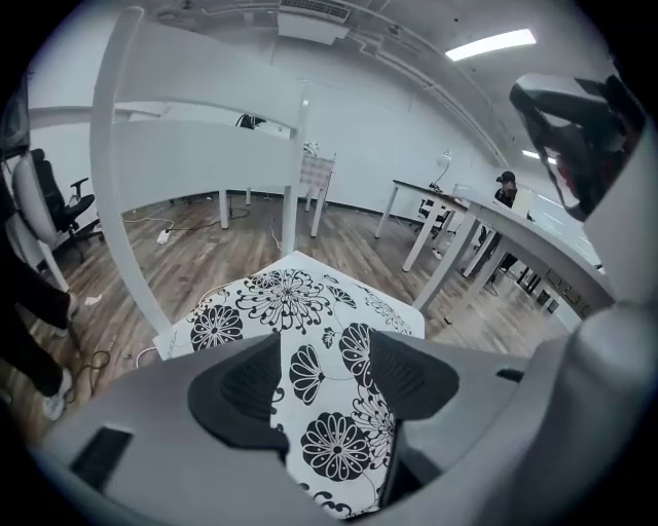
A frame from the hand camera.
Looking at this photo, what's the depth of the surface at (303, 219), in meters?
1.97
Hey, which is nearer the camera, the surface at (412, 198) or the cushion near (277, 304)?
cushion near (277, 304)
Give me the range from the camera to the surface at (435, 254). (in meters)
1.99
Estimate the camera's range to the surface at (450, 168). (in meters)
2.87
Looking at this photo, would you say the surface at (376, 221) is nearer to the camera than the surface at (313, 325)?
No.
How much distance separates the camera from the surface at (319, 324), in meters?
0.22
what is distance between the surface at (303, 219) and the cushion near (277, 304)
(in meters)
1.85
